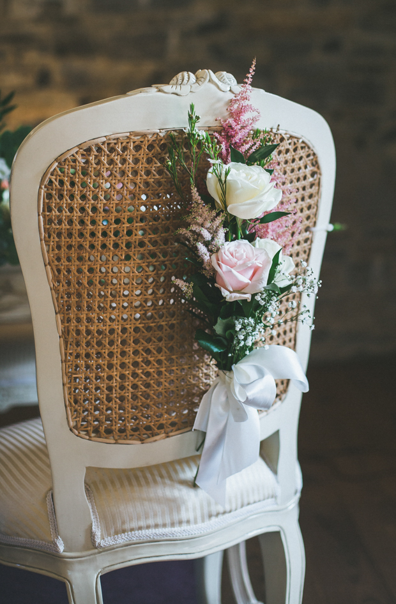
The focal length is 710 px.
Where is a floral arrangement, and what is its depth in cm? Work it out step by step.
Location: (239, 279)
Endpoints: (223, 502), (251, 65)
Span in the image = sqrt((251 - 223)^2 + (502 - 65)^2) = 438 px
Real span ≈ 50.2 cm
Depth = focal length * real span / span in the image = 710 * 50.2 / 438 = 81.4 cm
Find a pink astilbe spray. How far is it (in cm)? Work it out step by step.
Location: (239, 122)
Endpoints: (228, 162), (254, 59)
Span in the image = sqrt((254 - 228)^2 + (162 - 59)^2) = 106 px
Real span ≈ 11.8 cm
Depth = focal length * real span / span in the image = 710 * 11.8 / 106 = 79.0 cm
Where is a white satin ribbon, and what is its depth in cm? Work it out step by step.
Location: (240, 414)
Endpoints: (202, 488), (276, 347)
Span in the image = sqrt((276 - 202)^2 + (488 - 347)^2) = 159 px
Real span ≈ 19.2 cm
Depth = focal length * real span / span in the image = 710 * 19.2 / 159 = 85.7 cm
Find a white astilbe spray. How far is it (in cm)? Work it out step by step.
Location: (203, 231)
Endpoints: (194, 186), (209, 276)
Span in the image = sqrt((209 - 194)^2 + (276 - 186)^2) = 91 px
Real span ≈ 9.9 cm
Depth = focal length * real span / span in the image = 710 * 9.9 / 91 = 77.2 cm
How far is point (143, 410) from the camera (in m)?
0.86
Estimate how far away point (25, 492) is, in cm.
88.5
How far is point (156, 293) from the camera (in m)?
0.82
